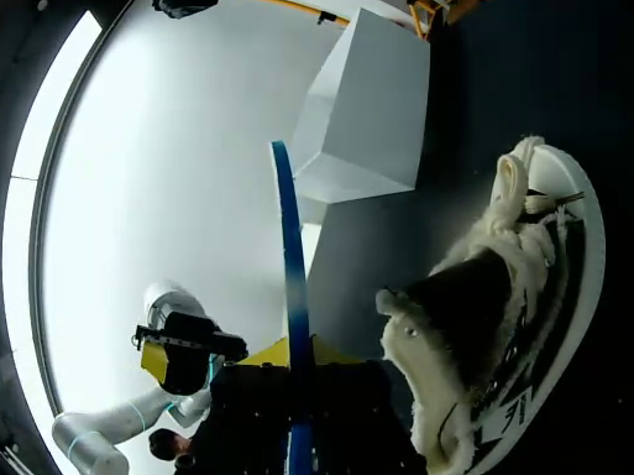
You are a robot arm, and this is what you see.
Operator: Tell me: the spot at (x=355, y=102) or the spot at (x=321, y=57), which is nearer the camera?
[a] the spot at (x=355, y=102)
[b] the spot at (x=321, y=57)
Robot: [a]
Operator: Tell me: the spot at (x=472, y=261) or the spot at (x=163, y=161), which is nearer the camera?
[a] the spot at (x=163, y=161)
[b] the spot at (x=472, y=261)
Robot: [b]
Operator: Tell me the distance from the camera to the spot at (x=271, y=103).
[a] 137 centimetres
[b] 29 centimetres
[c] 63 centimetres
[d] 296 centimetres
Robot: [a]
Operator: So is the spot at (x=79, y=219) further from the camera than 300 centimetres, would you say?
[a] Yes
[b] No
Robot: [b]
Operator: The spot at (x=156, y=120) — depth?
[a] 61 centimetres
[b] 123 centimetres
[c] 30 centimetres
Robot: [b]
